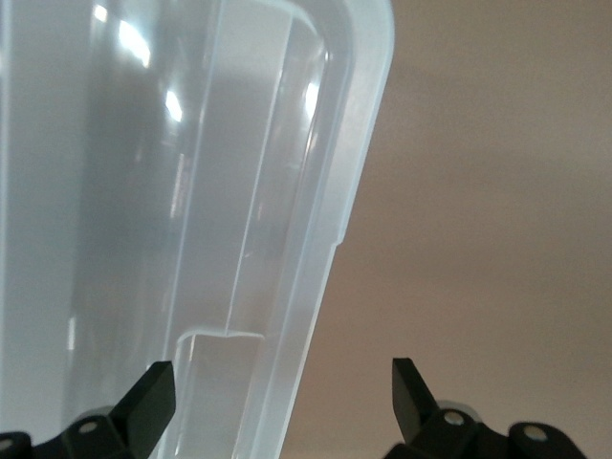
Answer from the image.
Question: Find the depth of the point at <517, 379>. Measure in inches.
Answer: It's roughly 17.3 inches from the lens.

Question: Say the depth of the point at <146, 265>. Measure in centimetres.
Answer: 31.7 centimetres from the camera.

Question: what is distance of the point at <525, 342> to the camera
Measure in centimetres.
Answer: Somewhere near 42.5 centimetres.

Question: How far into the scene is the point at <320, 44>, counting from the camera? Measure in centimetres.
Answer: About 28.2 centimetres.

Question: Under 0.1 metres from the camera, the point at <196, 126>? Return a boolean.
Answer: false

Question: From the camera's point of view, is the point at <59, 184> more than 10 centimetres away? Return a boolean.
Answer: true

